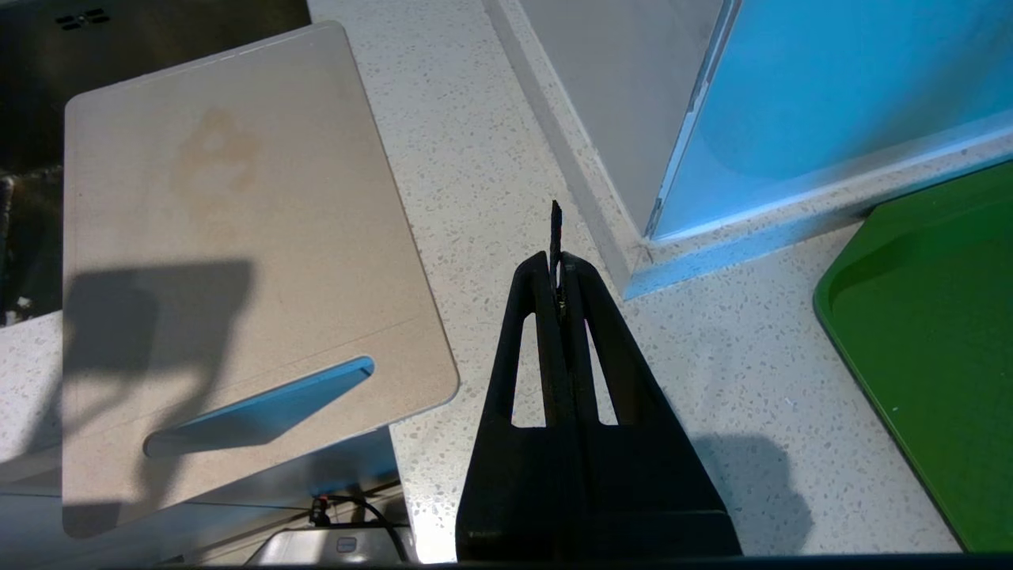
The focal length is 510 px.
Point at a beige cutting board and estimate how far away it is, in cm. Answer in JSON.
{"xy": [244, 278], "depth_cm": 36.2}
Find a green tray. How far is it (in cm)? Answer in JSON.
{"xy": [916, 283], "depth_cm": 34.0}
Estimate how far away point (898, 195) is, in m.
0.337
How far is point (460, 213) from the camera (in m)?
0.382
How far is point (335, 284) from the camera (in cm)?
35.8
